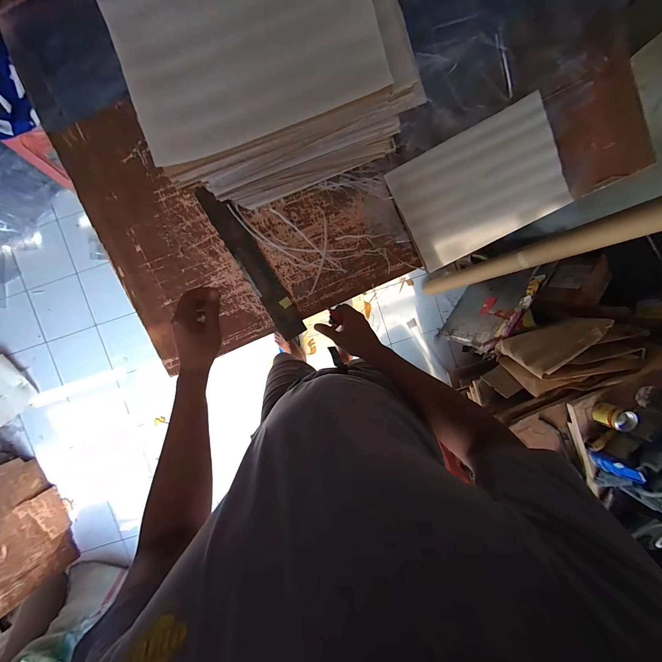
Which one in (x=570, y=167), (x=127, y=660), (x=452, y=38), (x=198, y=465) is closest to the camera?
(x=127, y=660)

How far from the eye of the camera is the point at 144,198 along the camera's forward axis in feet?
2.117

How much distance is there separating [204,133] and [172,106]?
5.0cm

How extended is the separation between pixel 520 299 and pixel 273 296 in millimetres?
991

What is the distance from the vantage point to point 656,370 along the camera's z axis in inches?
28.68

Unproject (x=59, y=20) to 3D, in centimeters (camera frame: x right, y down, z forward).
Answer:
(-62.0, -71.0, 65.0)

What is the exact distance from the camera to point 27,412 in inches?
65.92

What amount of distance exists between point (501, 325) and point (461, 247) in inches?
25.79

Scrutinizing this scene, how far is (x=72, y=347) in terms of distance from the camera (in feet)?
5.464

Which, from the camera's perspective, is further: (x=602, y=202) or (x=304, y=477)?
(x=602, y=202)

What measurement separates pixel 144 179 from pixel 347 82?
0.516 meters

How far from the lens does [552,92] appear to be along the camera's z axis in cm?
59.9

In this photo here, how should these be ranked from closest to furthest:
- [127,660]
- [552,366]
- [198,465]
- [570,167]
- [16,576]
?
[127,660] → [198,465] → [570,167] → [552,366] → [16,576]

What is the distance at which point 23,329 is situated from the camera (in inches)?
63.78

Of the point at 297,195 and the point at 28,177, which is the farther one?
the point at 28,177

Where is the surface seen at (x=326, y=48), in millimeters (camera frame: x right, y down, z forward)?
(-5, -374, 376)

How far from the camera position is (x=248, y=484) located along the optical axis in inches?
11.84

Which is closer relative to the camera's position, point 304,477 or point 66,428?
point 304,477

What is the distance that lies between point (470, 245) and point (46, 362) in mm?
2240

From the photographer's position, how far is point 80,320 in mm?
1629

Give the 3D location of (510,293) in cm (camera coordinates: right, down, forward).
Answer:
(76.1, -16.0, 120.7)

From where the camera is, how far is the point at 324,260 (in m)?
0.658

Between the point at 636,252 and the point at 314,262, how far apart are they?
110.0cm
